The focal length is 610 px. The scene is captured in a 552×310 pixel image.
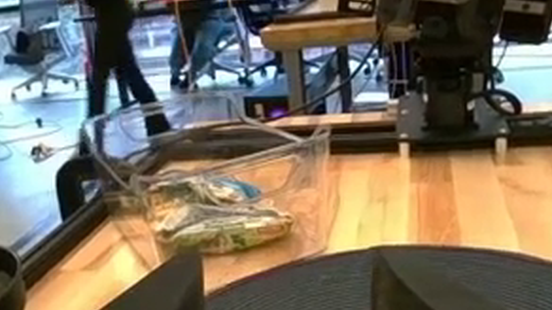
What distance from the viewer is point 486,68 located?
721mm

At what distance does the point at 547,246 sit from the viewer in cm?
50.1

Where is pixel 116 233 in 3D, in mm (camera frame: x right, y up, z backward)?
(-163, -80, -610)

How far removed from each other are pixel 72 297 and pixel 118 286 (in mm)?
38

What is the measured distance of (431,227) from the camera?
1.819ft

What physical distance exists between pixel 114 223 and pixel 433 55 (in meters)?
0.40

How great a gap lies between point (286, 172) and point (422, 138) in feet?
0.64

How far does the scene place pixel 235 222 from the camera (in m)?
0.55

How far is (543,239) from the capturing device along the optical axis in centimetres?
51.1

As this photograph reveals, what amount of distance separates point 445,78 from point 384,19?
0.19m

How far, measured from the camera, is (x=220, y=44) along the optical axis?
4.36m

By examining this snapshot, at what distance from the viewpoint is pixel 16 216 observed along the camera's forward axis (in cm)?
292.3

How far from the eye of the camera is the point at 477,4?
555 millimetres

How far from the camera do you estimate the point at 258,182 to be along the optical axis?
0.62m

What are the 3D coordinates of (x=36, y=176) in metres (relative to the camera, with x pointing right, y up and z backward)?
(-1.400, -0.127, -3.487)

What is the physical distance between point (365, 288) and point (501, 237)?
5.47 inches

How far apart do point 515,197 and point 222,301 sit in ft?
1.00

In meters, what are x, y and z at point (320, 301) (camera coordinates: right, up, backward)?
(0.032, -0.108, -0.450)
